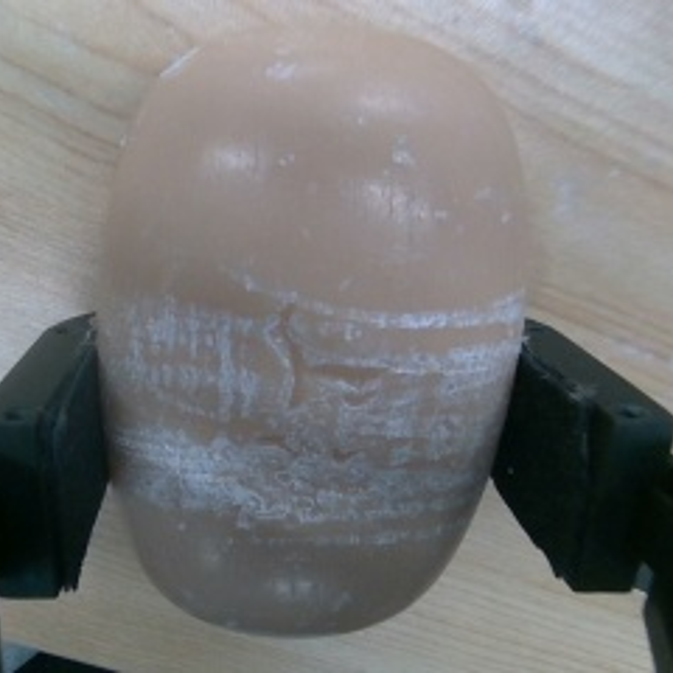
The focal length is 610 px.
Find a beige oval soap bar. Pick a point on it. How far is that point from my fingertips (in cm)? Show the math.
Where the fingertips would meet: pixel (308, 371), depth ≈ 11.2 cm
Beige oval soap bar: pixel (312, 295), depth ≈ 6.7 cm
Forward = object depth - fingertip depth = 6.7 - 11.2 = -4.5 cm
Right of the fingertips ≈ -0.3 cm
Down from the fingertips ≈ -1.1 cm
Distance = √(forward² + right² + down²) = √((-4.5)² + (-0.3)² + (-1.1)²) = 4.6 cm
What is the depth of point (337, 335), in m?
0.068
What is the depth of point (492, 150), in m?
0.071
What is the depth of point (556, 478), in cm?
7.4
